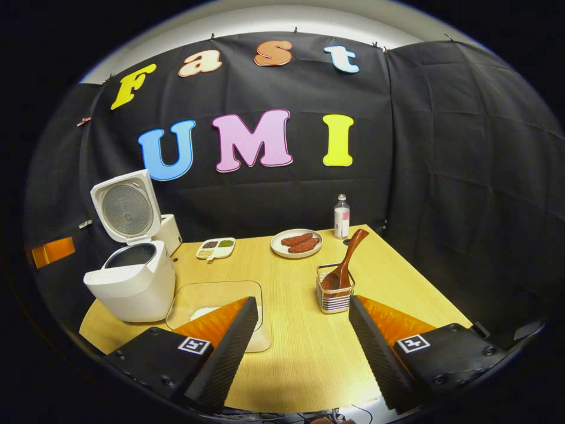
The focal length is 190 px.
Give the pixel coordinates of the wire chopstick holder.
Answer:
[336,296]

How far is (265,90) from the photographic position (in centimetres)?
72.2

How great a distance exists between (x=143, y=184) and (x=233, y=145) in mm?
471

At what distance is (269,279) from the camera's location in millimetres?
543

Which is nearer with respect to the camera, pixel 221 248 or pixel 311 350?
pixel 311 350

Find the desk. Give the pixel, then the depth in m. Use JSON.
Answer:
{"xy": [302, 353], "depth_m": 0.277}

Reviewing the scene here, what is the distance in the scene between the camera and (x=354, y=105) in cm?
80.6

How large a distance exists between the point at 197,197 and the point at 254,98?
60.0 cm

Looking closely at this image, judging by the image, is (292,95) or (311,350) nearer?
(311,350)

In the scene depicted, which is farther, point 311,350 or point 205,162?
point 205,162

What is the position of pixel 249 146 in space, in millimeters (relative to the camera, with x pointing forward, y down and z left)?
(803, -337, 157)

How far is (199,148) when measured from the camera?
77.0 cm

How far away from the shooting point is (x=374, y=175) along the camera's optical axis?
945mm

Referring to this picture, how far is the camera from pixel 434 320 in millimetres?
262

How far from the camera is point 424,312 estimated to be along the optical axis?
0.976ft

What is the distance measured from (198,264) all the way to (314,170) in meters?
0.701

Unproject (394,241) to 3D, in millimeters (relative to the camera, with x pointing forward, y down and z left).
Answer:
(984, 200, -676)

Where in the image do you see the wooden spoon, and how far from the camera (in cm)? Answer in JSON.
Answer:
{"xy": [344, 265], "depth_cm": 40.3}

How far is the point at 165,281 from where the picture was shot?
0.409 metres

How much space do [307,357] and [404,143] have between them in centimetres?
114.8
